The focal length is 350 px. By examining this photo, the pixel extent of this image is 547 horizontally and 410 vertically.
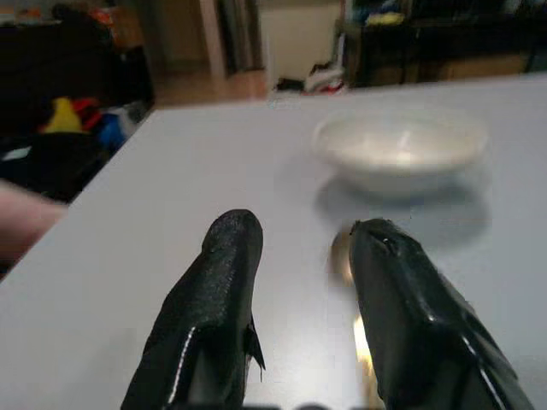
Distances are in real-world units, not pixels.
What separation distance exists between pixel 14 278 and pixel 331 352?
0.925 ft

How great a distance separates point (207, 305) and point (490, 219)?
321mm

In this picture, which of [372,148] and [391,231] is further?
[372,148]

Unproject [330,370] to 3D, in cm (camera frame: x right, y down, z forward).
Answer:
(3.3, 9.9, 20.4)

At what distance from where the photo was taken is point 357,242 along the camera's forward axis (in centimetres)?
9.2

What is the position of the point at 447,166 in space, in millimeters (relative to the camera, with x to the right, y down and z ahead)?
(138, -30, 275)

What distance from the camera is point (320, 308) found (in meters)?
0.24

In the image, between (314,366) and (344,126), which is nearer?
(314,366)

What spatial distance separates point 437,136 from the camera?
358 millimetres

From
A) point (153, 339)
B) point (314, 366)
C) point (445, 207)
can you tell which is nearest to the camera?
point (153, 339)

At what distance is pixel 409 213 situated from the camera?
32.4 centimetres

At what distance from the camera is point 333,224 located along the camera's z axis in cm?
32.1

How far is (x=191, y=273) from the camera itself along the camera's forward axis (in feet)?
0.23

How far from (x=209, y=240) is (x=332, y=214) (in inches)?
10.35

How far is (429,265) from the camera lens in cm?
7.1

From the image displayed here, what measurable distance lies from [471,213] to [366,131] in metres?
0.14

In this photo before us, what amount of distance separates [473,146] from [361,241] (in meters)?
0.28

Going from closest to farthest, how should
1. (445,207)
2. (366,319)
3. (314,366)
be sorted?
(366,319) → (314,366) → (445,207)

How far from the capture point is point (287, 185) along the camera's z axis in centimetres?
38.8

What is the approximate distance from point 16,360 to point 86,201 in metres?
0.21

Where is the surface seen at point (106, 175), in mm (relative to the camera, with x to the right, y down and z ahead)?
(-226, -38, 464)

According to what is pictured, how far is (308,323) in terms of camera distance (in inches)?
9.15

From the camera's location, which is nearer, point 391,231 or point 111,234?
point 391,231
